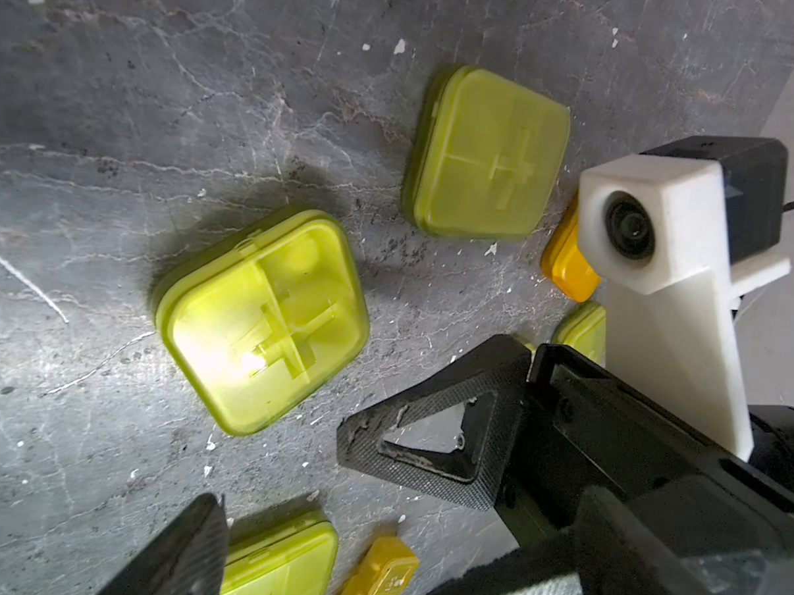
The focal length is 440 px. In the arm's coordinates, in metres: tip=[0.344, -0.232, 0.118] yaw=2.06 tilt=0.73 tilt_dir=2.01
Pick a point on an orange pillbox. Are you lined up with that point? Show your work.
Orange pillbox: pixel (567, 264)
Where the gripper would land if lowered vertically: (235, 337)
Gap right in the image ≈ 0.227 m
Gap up in the image ≈ -0.053 m (measured in the arm's xy plane; from this camera angle, the point appears above the landing spot)
Image right, in the arm's axes = (cos(yaw), sin(yaw)) = (cos(2.06), sin(2.06)) = (-0.470, 0.883)
Image up, in the arm's axes = (-sin(yaw), cos(yaw)) = (-0.883, -0.470)
Move = gap right × image right + gap up × image up = 0.227 × (-0.470, 0.883) + (-0.053) × (-0.883, -0.470) = (-0.060, 0.225) m
Goal = tip + move = (0.344, -0.232) + (-0.060, 0.225) = (0.284, -0.007) m
Length of the move = √((-0.060)² + 0.225²) = 0.233 m
Lined up (within 0.02 m)? 0.233 ≥ 0.02, so no
